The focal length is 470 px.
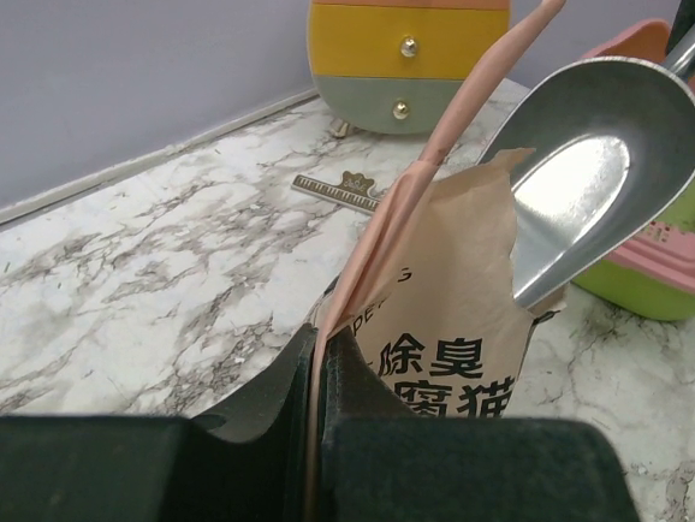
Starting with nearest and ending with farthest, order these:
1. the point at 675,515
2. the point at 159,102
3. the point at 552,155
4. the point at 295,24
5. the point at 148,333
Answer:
the point at 552,155, the point at 675,515, the point at 148,333, the point at 159,102, the point at 295,24

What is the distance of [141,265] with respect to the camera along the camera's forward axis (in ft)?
1.58

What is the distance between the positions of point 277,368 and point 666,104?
0.684 ft

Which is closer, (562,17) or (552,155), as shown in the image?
(552,155)

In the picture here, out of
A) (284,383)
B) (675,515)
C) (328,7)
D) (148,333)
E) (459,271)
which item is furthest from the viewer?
(328,7)

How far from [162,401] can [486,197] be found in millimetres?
322

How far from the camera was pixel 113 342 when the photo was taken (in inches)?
16.43

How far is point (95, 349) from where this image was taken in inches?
16.21

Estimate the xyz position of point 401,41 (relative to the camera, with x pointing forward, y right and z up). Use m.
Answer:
(0.543, 0.061, 0.250)

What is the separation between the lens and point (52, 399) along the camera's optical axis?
0.38 meters

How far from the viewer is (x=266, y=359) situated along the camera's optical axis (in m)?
0.41

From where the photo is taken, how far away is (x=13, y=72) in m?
0.47

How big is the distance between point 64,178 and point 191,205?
0.548 feet

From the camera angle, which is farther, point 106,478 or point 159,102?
point 159,102

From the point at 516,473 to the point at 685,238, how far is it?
0.47 meters

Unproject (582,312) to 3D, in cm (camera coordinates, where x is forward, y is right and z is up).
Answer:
(46.1, 23.2, -5.0)

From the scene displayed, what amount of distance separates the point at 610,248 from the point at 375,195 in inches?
14.95

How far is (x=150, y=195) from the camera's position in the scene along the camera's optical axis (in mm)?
558

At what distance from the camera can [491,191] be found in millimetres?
170

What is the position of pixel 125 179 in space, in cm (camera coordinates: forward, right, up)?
(57.6, -27.1, 9.9)

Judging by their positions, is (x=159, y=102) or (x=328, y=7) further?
(x=159, y=102)

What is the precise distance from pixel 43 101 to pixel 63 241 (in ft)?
0.50

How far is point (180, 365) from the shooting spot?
15.92 inches
